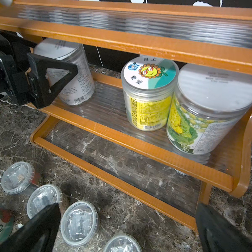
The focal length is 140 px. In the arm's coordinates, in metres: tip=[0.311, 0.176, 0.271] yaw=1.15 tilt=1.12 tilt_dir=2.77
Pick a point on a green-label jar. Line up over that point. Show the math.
Green-label jar: at (209, 113)
Where the gripper would land: (139, 234)
Offset right in the image ≈ 0.086 m
Offset up in the image ≈ 0.084 m
Image right, in the arm's axes = (cos(yaw), sin(yaw)) = (cos(1.15), sin(1.15)) = (0.408, 0.913)
Image up, in the arm's axes = (-sin(yaw), cos(yaw)) = (-0.913, 0.408)
Move = offset right × image right + offset up × image up = 0.086 × (0.408, 0.913) + 0.084 × (-0.913, 0.408) = (-0.042, 0.113) m
New position = tip + move = (0.311, 0.176) + (-0.042, 0.113) = (0.269, 0.289) m
Distance to move = √((-0.042)² + 0.113²) = 0.121 m
Lined up to begin with (within 0.02 m)? 0.121 ≥ 0.02, so no
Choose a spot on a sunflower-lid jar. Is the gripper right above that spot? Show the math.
Sunflower-lid jar: at (148, 91)
Where the gripper would land: (139, 234)
Offset right in the image ≈ 0.026 m
Offset up in the image ≈ 0.130 m
Image right, in the arm's axes = (cos(yaw), sin(yaw)) = (cos(1.15), sin(1.15)) = (0.408, 0.913)
Image up, in the arm's axes = (-sin(yaw), cos(yaw)) = (-0.913, 0.408)
Move = offset right × image right + offset up × image up = 0.026 × (0.408, 0.913) + 0.130 × (-0.913, 0.408) = (-0.108, 0.077) m
New position = tip + move = (0.311, 0.176) + (-0.108, 0.077) = (0.203, 0.253) m
Distance to move = √((-0.108)² + 0.077²) = 0.133 m
Lined up (within 0.02 m)? 0.133 ≥ 0.02, so no
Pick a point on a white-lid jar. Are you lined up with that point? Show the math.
White-lid jar: at (80, 78)
Where the gripper would land: (139, 234)
Offset right in the image ≈ -0.096 m
Offset up in the image ≈ 0.224 m
Image right, in the arm's axes = (cos(yaw), sin(yaw)) = (cos(1.15), sin(1.15)) = (0.408, 0.913)
Image up, in the arm's axes = (-sin(yaw), cos(yaw)) = (-0.913, 0.408)
Move = offset right × image right + offset up × image up = -0.096 × (0.408, 0.913) + 0.224 × (-0.913, 0.408) = (-0.244, 0.004) m
New position = tip + move = (0.311, 0.176) + (-0.244, 0.004) = (0.067, 0.180) m
Distance to move = √((-0.244)² + 0.004²) = 0.244 m
Lined up (within 0.02 m)? 0.244 ≥ 0.02, so no
